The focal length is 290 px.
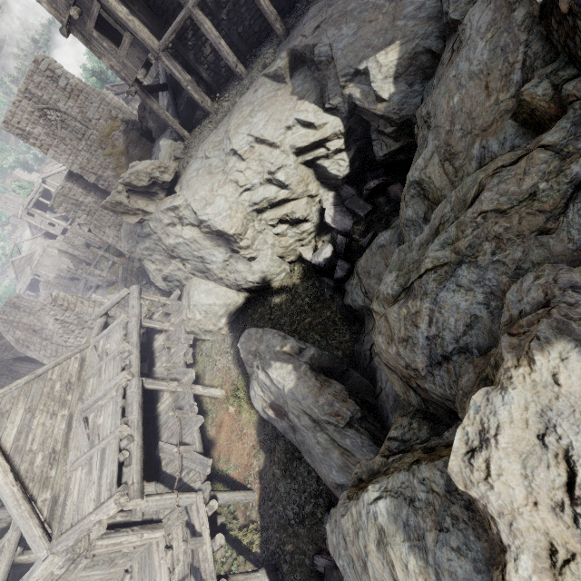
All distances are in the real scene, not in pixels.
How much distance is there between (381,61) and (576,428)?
34.6 ft

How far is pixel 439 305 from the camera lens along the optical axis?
3.63 metres

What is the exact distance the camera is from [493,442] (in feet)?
6.59

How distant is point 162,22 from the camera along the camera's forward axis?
13.4 metres

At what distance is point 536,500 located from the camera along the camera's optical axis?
72.5 inches

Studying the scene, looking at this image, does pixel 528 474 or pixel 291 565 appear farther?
pixel 291 565

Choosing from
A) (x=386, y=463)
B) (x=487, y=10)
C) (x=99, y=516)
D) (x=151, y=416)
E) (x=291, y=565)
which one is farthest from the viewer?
(x=151, y=416)

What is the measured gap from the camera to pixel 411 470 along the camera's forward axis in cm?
297

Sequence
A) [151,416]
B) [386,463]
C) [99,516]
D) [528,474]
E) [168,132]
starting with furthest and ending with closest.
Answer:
[168,132], [151,416], [99,516], [386,463], [528,474]

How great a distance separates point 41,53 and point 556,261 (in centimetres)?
3114

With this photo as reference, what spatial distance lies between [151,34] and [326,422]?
53.5 ft

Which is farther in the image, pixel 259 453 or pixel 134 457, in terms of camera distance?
pixel 259 453

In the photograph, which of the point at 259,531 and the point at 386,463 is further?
the point at 259,531

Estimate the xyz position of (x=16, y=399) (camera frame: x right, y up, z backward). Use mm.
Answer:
(-10077, -4027, -10695)

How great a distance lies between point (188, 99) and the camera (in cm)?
1539

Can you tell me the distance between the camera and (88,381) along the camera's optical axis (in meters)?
12.9

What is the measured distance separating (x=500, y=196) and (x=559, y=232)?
2.68ft

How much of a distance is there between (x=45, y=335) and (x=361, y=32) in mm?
33678

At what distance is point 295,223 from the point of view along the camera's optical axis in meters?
13.0

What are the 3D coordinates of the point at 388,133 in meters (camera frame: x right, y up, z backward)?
(3.30, 5.24, -9.72)

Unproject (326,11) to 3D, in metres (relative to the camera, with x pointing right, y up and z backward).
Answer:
(1.26, 9.80, -10.20)

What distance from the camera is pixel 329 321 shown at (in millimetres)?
11680

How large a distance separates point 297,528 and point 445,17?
1567cm
